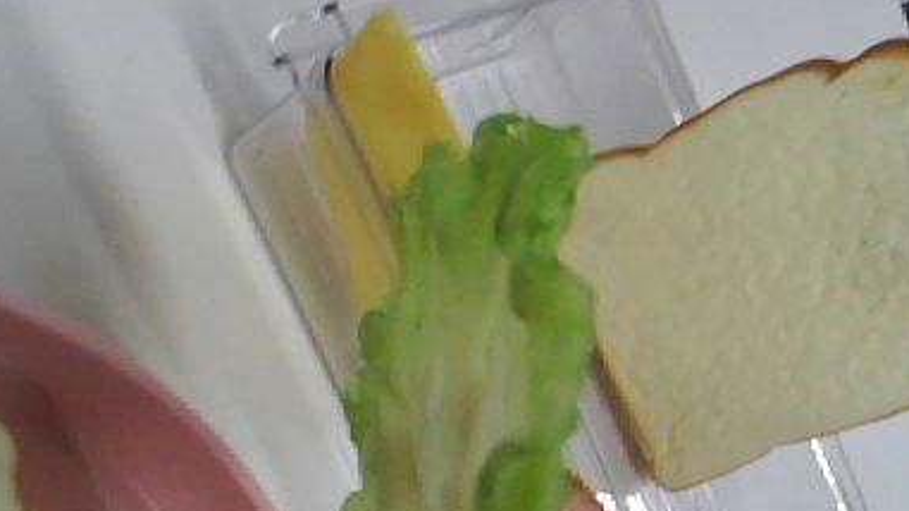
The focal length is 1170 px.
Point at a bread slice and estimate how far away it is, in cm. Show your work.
Pixel: (845, 239)
Edge pixels: (752, 87), (884, 415)
Size in pixels = sqrt((884 - 752)^2 + (415 - 87)^2) = 354 px
True size ≈ 9.8 cm
Distance = focal length * true size / size in pixels = 1170 * 9.8 / 354 = 32.4 cm
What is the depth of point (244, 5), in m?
0.301
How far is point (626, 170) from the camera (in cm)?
33.3
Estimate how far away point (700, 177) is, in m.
0.327
